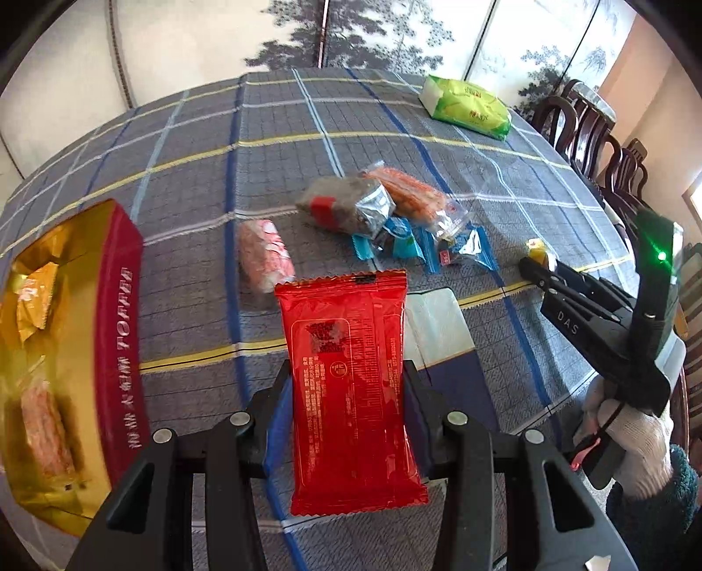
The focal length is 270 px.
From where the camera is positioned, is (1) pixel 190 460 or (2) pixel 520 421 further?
(2) pixel 520 421

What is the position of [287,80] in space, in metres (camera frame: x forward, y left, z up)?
(0.341, 0.106, 0.371)

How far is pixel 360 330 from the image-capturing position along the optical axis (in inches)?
4.45

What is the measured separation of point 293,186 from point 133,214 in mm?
164

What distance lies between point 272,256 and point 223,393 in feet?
0.289

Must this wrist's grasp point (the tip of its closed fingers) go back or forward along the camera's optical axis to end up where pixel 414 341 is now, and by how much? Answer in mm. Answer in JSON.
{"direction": "forward", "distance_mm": 28}

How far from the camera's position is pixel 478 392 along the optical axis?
14.9 centimetres

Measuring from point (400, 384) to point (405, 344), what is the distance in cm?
5.7

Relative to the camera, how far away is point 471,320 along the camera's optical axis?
18.7 centimetres

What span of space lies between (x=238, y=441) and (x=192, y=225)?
190 millimetres

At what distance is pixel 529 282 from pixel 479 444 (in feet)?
0.686

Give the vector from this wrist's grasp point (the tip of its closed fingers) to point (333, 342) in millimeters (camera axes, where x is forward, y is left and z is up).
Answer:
(-20, 6, 16)

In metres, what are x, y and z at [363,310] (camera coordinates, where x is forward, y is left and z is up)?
(0.117, -0.006, -0.005)

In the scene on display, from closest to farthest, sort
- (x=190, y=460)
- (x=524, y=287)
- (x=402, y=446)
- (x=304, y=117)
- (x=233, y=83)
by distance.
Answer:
(x=190, y=460) → (x=402, y=446) → (x=524, y=287) → (x=304, y=117) → (x=233, y=83)

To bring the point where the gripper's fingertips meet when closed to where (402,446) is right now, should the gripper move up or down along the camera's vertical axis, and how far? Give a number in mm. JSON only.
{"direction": "down", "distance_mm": 23}

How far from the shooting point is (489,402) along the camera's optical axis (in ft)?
0.481

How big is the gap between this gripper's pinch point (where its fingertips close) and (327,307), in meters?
0.034

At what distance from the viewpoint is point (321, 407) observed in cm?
10.0

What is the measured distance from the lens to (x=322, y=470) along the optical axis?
0.295ft

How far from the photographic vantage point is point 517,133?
0.382m

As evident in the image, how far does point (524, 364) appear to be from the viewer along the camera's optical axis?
0.177m

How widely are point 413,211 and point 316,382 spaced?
0.149 meters

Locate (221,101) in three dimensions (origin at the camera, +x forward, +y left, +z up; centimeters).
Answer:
(29.5, 19.4, 29.9)

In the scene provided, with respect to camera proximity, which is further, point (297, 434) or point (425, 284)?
point (425, 284)

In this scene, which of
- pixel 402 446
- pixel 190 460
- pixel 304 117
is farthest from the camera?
pixel 304 117

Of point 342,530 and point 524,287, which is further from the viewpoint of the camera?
point 524,287

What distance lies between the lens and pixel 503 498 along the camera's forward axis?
12.9 centimetres
